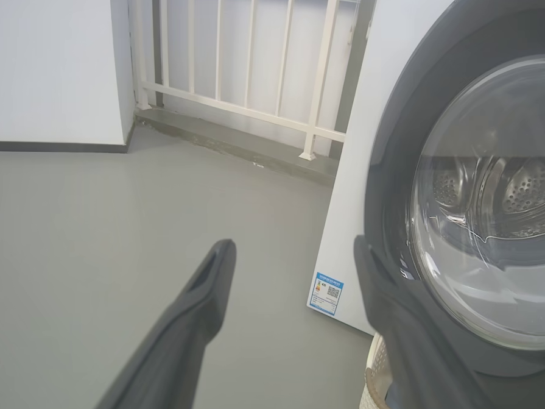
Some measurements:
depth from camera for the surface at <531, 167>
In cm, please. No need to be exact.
approx. 43 cm
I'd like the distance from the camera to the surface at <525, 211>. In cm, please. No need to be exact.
approx. 46 cm
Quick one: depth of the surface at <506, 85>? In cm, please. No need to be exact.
approx. 38 cm
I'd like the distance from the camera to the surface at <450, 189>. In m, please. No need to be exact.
approx. 0.49 m
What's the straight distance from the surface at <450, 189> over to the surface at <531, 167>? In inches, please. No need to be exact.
approx. 5 in
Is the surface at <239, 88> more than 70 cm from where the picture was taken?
yes
